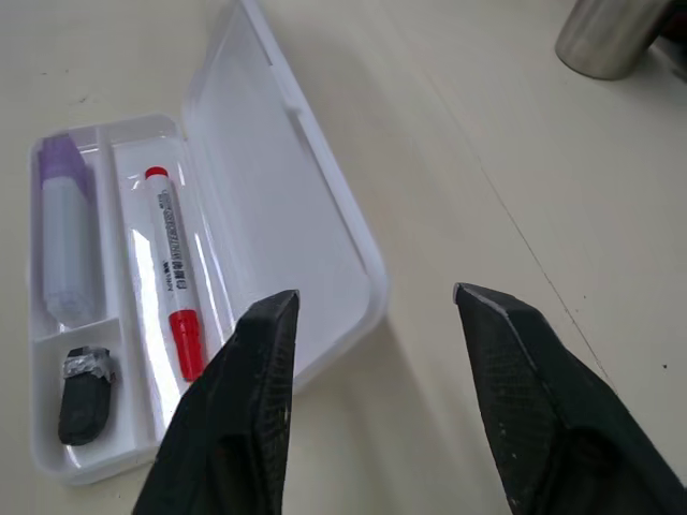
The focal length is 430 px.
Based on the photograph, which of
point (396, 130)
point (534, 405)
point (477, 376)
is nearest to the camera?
point (534, 405)

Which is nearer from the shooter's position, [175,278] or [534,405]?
[534,405]

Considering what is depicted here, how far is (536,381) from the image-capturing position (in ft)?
0.209

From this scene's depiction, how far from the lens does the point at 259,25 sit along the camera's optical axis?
0.197m

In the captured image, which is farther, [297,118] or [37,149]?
[37,149]

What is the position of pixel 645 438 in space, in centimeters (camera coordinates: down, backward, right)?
(2.6, -5.9, 4.4)

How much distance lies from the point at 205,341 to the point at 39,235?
0.109 metres

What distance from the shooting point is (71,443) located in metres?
0.171

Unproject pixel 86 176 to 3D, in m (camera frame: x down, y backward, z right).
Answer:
(-0.050, -0.255, -0.155)

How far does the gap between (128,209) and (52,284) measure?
0.066 m

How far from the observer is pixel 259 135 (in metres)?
0.200

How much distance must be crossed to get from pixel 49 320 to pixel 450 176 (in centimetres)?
25.3

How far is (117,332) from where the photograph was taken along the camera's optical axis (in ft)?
0.676

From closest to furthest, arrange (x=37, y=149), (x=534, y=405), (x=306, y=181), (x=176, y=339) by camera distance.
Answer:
1. (x=534, y=405)
2. (x=306, y=181)
3. (x=176, y=339)
4. (x=37, y=149)

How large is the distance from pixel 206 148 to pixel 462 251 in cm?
16.9

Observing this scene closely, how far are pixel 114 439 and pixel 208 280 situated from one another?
0.277 feet

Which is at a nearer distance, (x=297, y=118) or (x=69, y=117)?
(x=297, y=118)

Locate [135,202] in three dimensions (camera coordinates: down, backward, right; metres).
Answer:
(-0.034, -0.252, -0.122)

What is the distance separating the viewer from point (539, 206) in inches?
11.19

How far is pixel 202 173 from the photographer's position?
25.7 cm

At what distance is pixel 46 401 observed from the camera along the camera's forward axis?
184 mm

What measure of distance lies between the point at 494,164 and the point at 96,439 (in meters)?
0.289

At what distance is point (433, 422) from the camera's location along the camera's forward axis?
0.201 m
